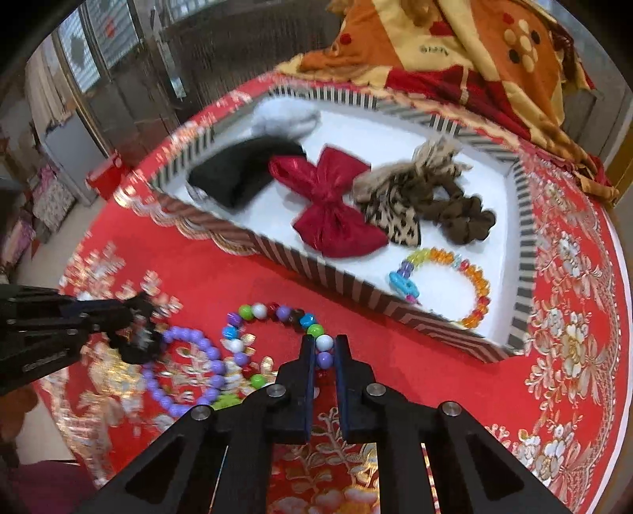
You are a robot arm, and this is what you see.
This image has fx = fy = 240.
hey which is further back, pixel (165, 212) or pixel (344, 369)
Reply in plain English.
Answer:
In this photo, of pixel (165, 212) and pixel (344, 369), the more distant one is pixel (165, 212).
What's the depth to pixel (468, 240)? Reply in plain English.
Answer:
The z-distance from the camera to pixel (468, 240) is 15.9 centimeters.
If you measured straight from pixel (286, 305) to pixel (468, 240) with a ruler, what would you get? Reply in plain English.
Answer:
Taking depth into account, pixel (286, 305) and pixel (468, 240) are 14.3 centimeters apart.
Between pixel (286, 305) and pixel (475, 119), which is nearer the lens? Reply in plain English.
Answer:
Of the two, pixel (475, 119) and pixel (286, 305), the one nearest the camera is pixel (286, 305).
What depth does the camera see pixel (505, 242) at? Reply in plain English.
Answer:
Pixel (505, 242) lies at roughly 16.8 centimeters from the camera.
